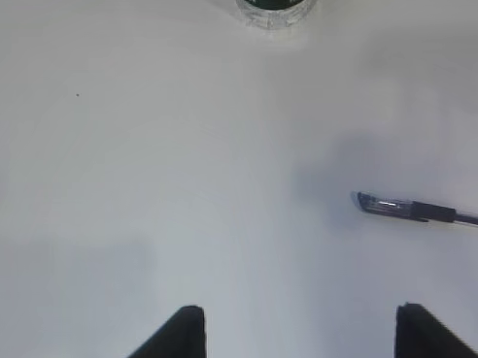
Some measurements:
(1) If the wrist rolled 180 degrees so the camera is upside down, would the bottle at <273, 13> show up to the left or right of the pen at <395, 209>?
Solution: Right.
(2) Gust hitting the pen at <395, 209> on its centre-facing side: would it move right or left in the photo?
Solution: Right.
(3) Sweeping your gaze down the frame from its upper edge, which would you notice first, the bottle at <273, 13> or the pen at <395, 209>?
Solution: The bottle.
